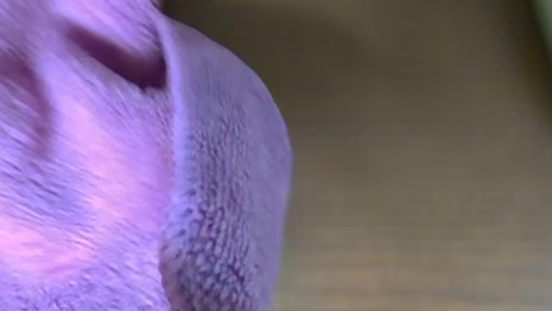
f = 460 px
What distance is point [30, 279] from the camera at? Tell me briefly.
I'd estimate 166mm.

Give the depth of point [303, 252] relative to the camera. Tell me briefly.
190mm.

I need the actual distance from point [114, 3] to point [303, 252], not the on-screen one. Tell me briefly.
Around 125mm.

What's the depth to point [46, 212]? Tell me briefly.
Its depth is about 168mm.

